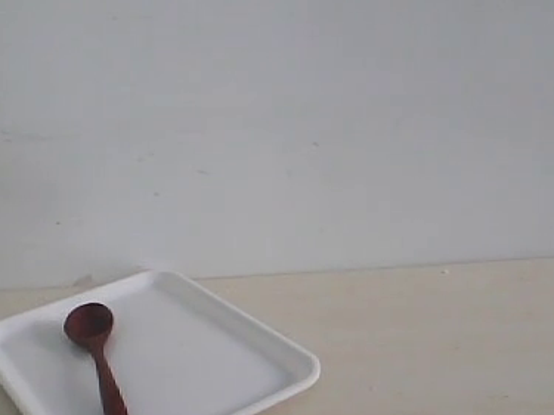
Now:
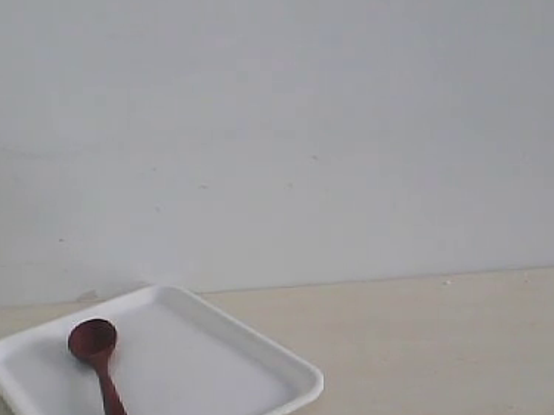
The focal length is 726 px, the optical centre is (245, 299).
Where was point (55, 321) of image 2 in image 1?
[51, 304]
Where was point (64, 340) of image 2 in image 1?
[60, 323]
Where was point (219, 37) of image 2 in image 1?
[220, 20]
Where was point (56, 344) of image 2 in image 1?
[53, 328]
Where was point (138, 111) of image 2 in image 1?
[137, 94]
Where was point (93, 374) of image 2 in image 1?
[89, 358]
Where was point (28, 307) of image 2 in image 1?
[25, 291]
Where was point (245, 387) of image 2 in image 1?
[242, 373]
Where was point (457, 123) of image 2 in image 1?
[458, 110]
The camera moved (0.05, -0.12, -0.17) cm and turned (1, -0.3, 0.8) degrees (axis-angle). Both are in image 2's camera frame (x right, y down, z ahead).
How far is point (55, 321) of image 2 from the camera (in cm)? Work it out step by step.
Match in image 1: (51, 304)
Lens distortion: small
With the camera's turn undone = (51, 304) rotated by (-1, 0.3, -0.8) degrees = (55, 319)
Parallax in y = 319 − 321 = -2 px, too small to triangulate
Depth by eye ≈ 65.5 cm
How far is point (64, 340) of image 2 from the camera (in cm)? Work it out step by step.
Match in image 1: (60, 323)
Lens distortion: small
With the camera's turn undone = (60, 323) rotated by (-1, 0.3, -0.8) degrees = (64, 338)
Parallax in y = 338 − 340 = -2 px, too small to triangulate
Depth by eye ≈ 63.6 cm
